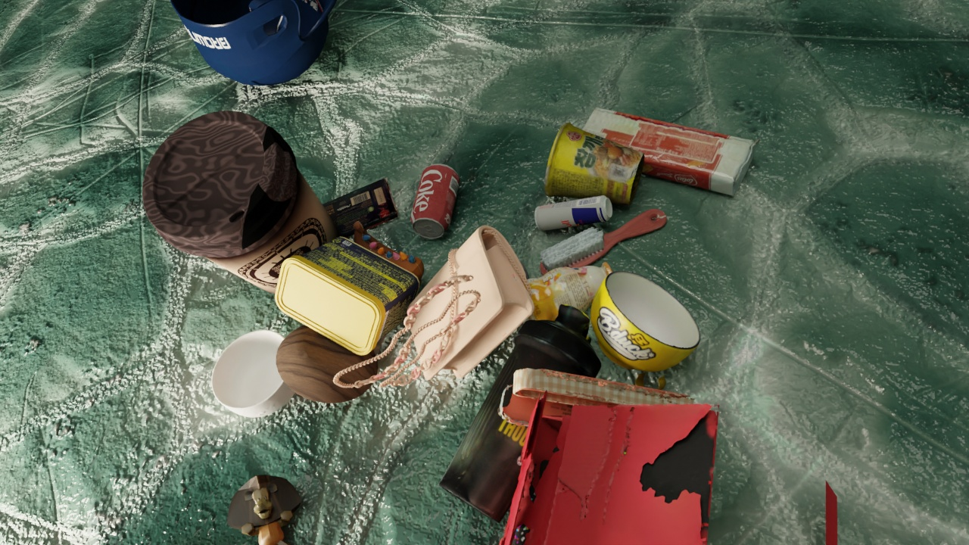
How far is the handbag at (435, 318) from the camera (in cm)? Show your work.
Opposite edges: (339, 386), (503, 236)
True span ≈ 23.6 cm
Span in pixels = √((503 - 339)² + (386 - 236)²) = 222 px
Focal length ≈ 690 px
Depth = focal length · true span / span in pixels = 690 · 23.6 / 222 = 73.4 cm
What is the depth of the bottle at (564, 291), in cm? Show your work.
Opposite edges: (527, 286), (612, 270)
True span ≈ 10.0 cm
Span in pixels = √((612 - 527)² + (286 - 270)²) = 86 px
Depth = focal length · true span / span in pixels = 690 · 10.0 / 86 = 80.2 cm
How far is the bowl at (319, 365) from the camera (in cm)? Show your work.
Opposite edges: (276, 352), (369, 386)
True span ≈ 11.6 cm
Span in pixels = √((369 - 276)² + (386 - 352)²) = 99 px
Depth = focal length · true span / span in pixels = 690 · 11.6 / 99 = 80.8 cm
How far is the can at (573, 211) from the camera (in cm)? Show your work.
Opposite edges: (534, 219), (612, 206)
True span ≈ 9.9 cm
Span in pixels = √((612 - 534)² + (219 - 206)²) = 79 px
Depth = focal length · true span / span in pixels = 690 · 9.9 / 79 = 86.5 cm
